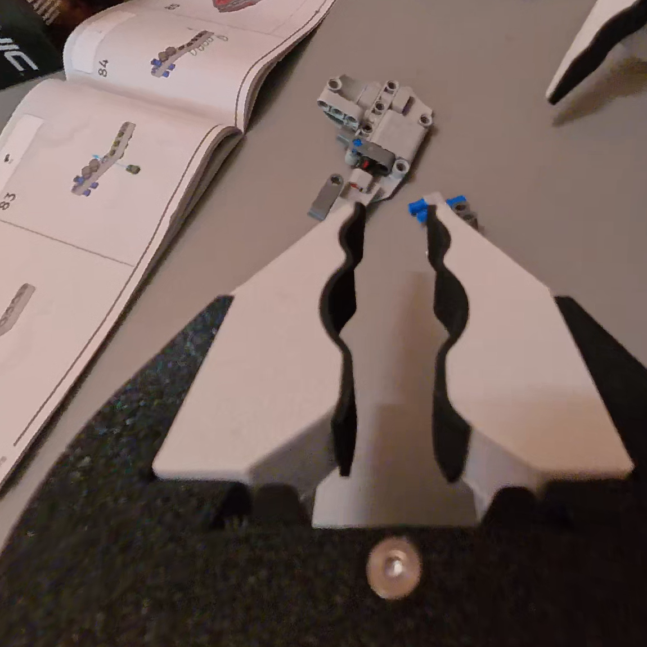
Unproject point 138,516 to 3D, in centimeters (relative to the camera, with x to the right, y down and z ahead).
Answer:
(-2.2, 2.4, 6.8)

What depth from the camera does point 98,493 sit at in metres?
0.071

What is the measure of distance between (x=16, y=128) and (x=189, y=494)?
0.282m

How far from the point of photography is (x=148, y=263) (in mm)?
226

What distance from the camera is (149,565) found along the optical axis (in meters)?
0.061

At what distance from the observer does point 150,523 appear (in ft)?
0.218

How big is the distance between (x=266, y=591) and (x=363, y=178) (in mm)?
180

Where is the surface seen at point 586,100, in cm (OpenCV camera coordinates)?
(14.1, -11.9, 20.7)

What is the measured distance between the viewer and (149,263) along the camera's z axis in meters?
0.226

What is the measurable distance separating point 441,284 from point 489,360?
28mm

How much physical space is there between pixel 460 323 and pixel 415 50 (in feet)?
0.729

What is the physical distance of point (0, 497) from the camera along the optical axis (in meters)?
0.210

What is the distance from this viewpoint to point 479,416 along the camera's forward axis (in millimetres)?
71

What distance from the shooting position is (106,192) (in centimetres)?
24.2

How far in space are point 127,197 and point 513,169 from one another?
0.631ft

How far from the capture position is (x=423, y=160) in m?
0.218

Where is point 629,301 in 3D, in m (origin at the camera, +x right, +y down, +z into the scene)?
(0.129, -0.010, 0.172)
